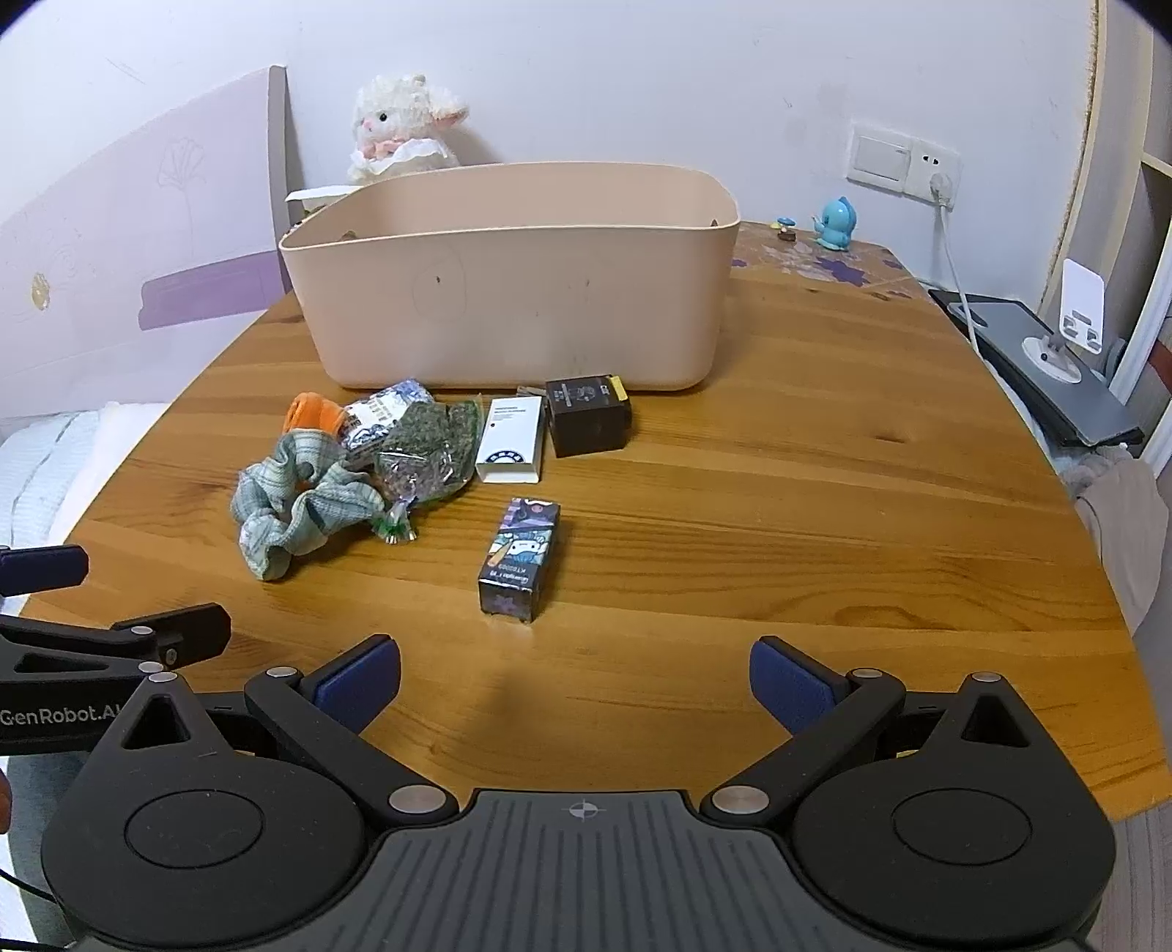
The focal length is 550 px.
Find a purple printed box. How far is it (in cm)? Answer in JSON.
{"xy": [519, 560], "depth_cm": 23.2}
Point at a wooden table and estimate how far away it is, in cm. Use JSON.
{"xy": [843, 469], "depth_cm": 30.5}
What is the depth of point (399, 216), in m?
0.42
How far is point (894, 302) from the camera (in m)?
0.48
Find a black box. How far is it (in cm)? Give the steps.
Location: (589, 414)
Edges: (548, 420), (632, 408)
Size in the image = √((632 - 548)² + (420 - 408)²) = 85 px
Actual size ≈ 4.7 cm
Distance from the camera = focal length × actual size / size in the image = 550 × 4.7 / 85 = 30.4 cm
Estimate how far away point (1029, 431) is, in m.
0.34
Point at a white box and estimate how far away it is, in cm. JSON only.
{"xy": [510, 439], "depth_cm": 30.0}
